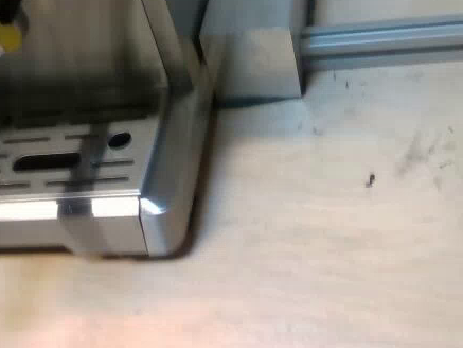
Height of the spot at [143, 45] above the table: 9.9 cm
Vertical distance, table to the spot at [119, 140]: 5.5 cm
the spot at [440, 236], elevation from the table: 0.0 cm
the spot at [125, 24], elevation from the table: 12.0 cm
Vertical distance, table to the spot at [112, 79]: 6.8 cm
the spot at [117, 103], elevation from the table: 5.7 cm
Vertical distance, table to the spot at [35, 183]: 5.7 cm
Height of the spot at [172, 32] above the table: 10.7 cm
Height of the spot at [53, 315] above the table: 0.0 cm
